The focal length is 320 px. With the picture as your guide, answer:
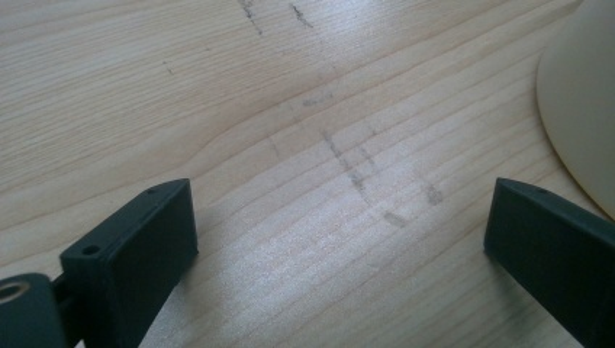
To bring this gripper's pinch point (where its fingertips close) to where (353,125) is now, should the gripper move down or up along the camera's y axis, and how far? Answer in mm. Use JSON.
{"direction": "up", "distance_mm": 27}

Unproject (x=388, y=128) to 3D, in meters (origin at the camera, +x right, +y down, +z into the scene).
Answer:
(0.031, -0.018, 0.124)

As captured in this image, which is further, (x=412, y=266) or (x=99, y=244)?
(x=412, y=266)

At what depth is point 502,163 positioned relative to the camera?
11.8 centimetres

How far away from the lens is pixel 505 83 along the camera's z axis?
0.134 meters

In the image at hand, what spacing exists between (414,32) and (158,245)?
0.139m

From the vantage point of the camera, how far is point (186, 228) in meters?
0.082

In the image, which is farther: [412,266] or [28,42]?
[28,42]

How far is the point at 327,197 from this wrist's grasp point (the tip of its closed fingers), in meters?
0.004

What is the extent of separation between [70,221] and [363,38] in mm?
138

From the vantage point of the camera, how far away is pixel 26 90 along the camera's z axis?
13.1 cm

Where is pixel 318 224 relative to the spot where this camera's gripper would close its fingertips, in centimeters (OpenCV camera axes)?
(-0.6, 1.0, -0.6)

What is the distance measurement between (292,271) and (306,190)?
2.8 cm

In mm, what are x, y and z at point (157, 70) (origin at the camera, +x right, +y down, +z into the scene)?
(-65, -45, 135)

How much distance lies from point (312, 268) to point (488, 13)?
0.147 m

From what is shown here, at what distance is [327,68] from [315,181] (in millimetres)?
53

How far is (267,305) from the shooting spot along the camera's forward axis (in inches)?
3.81

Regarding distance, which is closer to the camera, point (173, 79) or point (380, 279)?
point (380, 279)

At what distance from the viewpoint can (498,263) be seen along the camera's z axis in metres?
0.102

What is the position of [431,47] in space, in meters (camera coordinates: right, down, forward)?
(0.056, -0.058, 0.142)

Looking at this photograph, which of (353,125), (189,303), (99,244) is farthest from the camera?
(353,125)

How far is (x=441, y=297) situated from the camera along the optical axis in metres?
0.098

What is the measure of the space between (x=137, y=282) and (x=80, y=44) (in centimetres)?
13.2

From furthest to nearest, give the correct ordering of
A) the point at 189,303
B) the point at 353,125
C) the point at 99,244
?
the point at 353,125
the point at 189,303
the point at 99,244

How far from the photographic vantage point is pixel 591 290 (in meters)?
0.061

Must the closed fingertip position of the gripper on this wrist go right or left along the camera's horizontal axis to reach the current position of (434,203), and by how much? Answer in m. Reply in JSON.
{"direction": "right", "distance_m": 0.035}

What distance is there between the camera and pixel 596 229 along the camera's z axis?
61 millimetres
